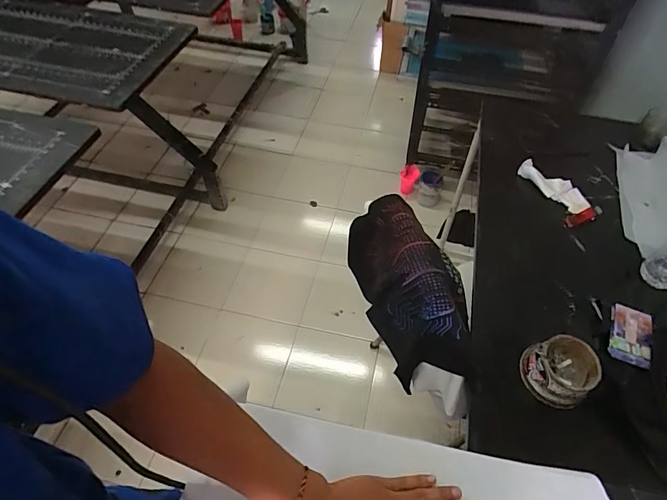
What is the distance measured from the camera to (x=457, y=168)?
6.414 feet

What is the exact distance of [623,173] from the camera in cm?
91.3

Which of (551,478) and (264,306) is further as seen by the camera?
(264,306)

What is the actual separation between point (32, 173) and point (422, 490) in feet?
3.127

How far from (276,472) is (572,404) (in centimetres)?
45.7

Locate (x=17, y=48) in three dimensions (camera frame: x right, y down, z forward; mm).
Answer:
(-909, -582, 1246)

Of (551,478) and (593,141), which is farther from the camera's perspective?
(593,141)

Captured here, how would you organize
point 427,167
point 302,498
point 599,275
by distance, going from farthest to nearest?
point 427,167, point 599,275, point 302,498

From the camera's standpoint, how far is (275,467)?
16.39 inches

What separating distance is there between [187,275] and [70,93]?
37.20 inches

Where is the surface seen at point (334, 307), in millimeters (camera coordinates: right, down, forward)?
(7, 237, 1702)

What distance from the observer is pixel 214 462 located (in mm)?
396

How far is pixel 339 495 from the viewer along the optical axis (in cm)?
43.8

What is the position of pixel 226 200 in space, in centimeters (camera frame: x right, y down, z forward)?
(-52.5, -24.3, 207.1)

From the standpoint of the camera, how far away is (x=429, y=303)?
0.640 metres

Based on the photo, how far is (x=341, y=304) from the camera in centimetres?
170.1

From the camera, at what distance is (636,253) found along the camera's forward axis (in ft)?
2.541

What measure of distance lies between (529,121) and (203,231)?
1.531 m

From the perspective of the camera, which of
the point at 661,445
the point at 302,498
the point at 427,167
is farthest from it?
the point at 427,167

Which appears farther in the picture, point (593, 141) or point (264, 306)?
point (264, 306)

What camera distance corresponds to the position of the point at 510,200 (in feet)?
3.054

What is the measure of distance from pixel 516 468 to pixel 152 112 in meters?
1.793

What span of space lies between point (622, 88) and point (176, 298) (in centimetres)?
176.5
